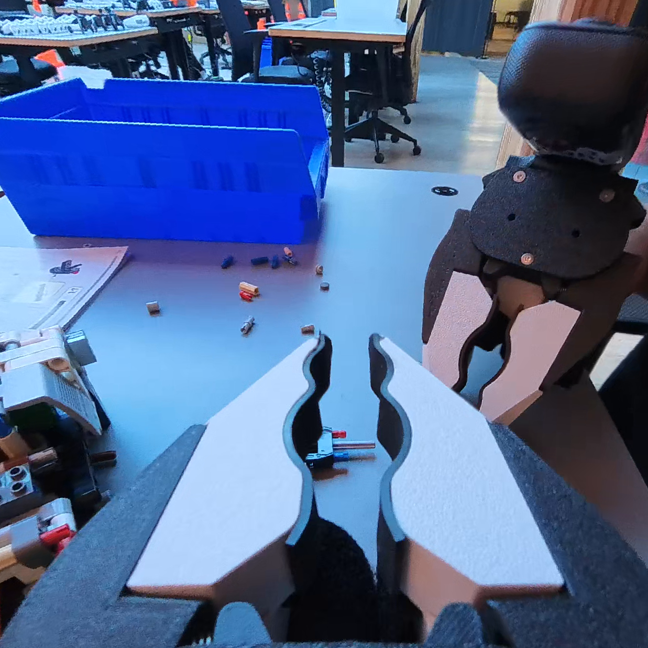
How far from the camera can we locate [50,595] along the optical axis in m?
0.060

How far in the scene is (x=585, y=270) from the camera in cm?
18.9

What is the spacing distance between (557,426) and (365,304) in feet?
0.558

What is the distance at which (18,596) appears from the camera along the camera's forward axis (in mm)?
150

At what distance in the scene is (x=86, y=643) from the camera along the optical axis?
0.053 meters

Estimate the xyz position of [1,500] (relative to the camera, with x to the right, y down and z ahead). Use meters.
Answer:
(-0.115, 0.065, 0.153)

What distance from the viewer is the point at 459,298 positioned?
21.5cm

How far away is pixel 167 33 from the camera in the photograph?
4020mm

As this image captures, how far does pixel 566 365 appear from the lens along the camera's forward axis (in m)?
0.185

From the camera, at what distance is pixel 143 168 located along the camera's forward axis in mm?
401

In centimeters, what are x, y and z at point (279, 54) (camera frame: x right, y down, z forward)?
(-27.0, -181.4, 329.1)

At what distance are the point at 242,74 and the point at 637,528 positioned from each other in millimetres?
3485

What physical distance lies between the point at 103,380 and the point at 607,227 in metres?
0.293

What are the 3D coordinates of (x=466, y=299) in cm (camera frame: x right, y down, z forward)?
(7.4, -1.0, 21.4)

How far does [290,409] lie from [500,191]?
173 millimetres

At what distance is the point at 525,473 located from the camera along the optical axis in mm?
77
